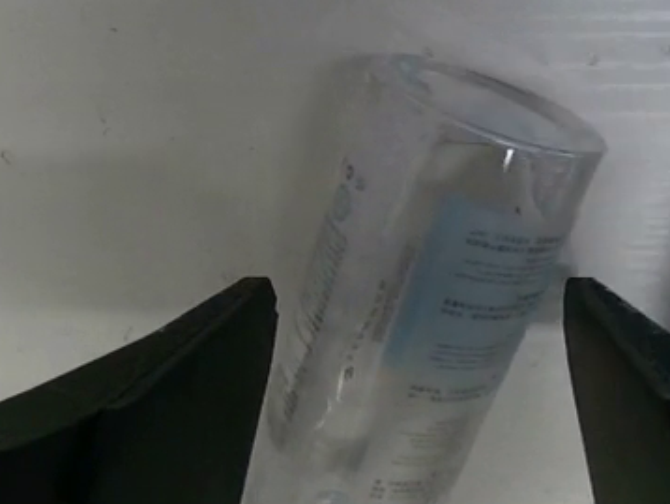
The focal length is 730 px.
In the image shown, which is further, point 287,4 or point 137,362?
point 287,4

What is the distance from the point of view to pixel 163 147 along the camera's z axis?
6.02 inches

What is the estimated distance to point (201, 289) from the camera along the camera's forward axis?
166mm

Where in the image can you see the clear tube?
(427, 212)

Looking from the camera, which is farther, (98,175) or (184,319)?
(98,175)

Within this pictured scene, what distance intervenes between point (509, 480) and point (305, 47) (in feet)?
0.358

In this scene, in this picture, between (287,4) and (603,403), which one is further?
(287,4)

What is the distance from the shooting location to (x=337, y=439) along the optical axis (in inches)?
5.10

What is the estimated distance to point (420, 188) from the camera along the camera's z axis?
106 mm

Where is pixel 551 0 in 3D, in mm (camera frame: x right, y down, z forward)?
(39, -45, 125)

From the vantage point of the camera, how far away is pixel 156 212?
16.0 centimetres

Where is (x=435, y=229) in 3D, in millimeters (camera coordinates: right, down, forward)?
(15, -3, 108)

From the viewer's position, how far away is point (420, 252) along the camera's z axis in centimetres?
11.0

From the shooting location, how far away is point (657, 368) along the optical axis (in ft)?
0.293

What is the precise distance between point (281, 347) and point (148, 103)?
0.058 meters

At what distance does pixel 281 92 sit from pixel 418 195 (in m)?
0.048

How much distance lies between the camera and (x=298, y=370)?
0.435 ft

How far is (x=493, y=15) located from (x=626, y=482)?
3.21 inches
